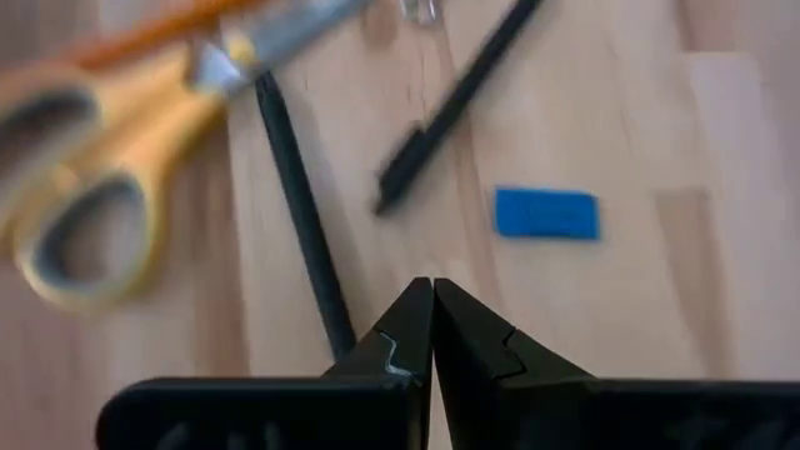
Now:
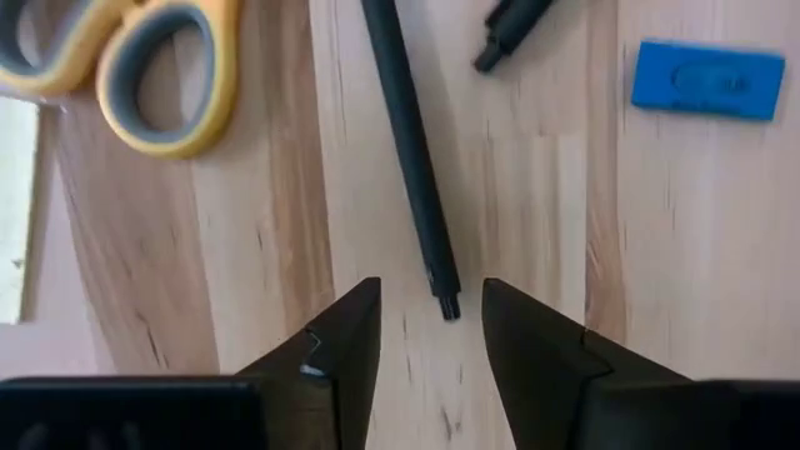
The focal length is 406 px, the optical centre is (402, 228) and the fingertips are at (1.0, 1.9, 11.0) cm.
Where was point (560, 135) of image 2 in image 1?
[448, 260]
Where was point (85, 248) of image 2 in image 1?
out of view
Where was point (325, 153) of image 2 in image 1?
[246, 295]
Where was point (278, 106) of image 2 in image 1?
[203, 254]
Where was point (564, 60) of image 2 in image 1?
[441, 206]
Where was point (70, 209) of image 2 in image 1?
out of view
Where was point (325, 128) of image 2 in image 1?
[246, 270]
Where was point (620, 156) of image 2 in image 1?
[498, 275]
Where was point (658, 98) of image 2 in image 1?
[516, 225]
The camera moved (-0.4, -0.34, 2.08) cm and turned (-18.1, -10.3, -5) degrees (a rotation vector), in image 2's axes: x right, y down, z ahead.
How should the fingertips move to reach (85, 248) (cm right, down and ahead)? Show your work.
Same point in image 1: out of view, so can't triangulate
Depth ≈ 13.5 cm
Right of the camera ≈ -10.7 cm
Down from the camera ≈ 0.7 cm
From the fingertips = (right, down, depth) − fingertips = (-10.7, 0.7, 13.5) − (1.0, 1.9, 11.0) = (-11.7, -1.2, 2.5) cm
If I closed now, would that point be between the fingertips? no
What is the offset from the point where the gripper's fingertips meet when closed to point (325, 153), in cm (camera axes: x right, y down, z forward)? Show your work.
Same point in image 1: (246, 295)
Lens distortion: small
Without the rotation = (246, 295) rotated by (18.1, 10.3, 5) degrees = (326, 155)
Shift in y = 155 − 153 = 2 px, too small to triangulate
Depth ≈ 13.2 cm
Right of the camera = (x − centre x) × depth / focal length = (325 − 402) × 13.2 / 406 = -2.5 cm
Down from the camera = (y − centre y) × depth / focal length = (153 − 228) × 13.2 / 406 = -2.4 cm
From the fingertips = (right, down, depth) − fingertips = (-2.5, -2.4, 13.2) − (1.0, 1.9, 11.0) = (-3.5, -4.3, 2.2) cm
If I closed now, would that point be between the fingertips? no
